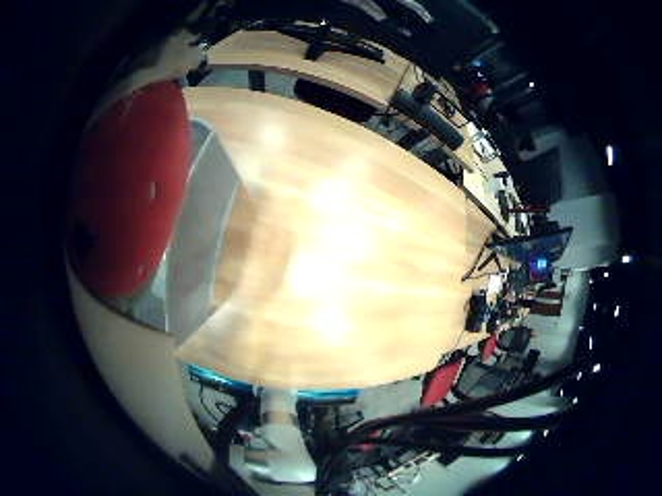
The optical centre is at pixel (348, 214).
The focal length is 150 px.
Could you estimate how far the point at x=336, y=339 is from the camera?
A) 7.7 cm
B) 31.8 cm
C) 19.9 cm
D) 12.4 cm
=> B
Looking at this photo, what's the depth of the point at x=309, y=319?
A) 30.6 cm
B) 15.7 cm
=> A
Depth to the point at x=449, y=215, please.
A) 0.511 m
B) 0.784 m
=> A
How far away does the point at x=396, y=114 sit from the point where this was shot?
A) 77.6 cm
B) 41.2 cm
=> B
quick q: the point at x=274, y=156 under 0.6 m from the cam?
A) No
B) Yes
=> B
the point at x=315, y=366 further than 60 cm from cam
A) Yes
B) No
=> B
